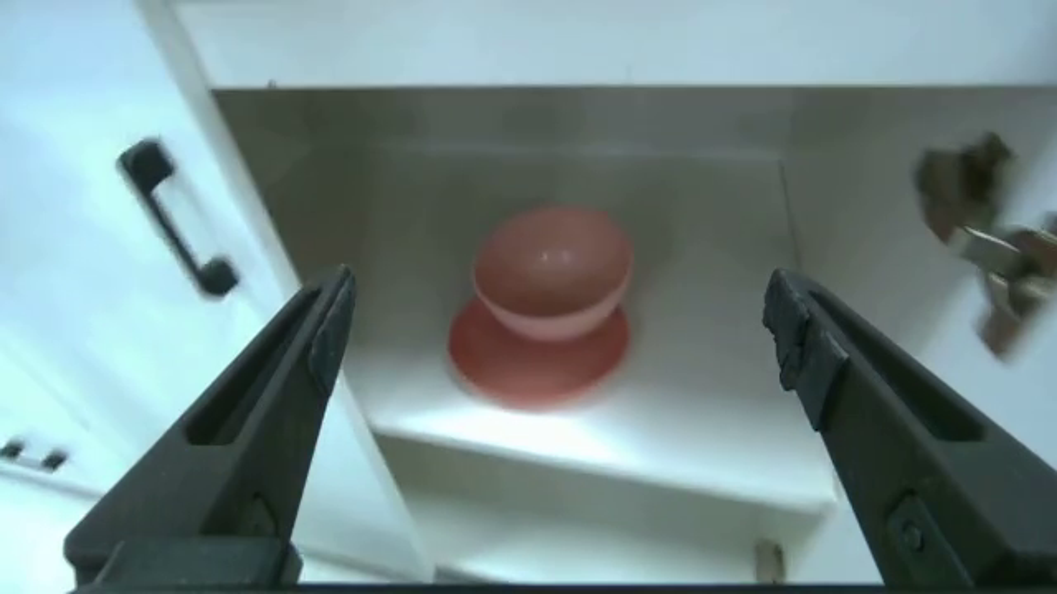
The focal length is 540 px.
[request] What does the pink bowl located at (552, 266) measure across? Tell me briefly.
[reply] Looks like 140 mm.
[request] How far would I have to move to get from the red plate located at (534, 373) to the pink bowl located at (552, 266) in a straight line? Tell me briefly.
[reply] About 122 mm, straight-line.
[request] What's the distance from my viewpoint to the pink bowl located at (552, 266)? Answer in a sentence.
[reply] I'd estimate 535 mm.
